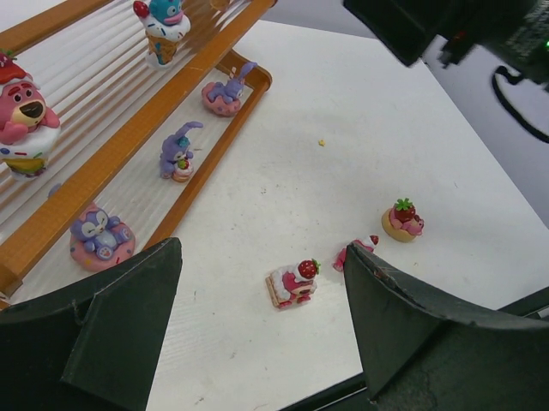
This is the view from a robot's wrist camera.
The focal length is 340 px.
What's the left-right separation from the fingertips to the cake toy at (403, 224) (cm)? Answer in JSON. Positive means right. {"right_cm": 20.4}
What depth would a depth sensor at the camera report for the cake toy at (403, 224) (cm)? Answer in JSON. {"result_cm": 52.0}
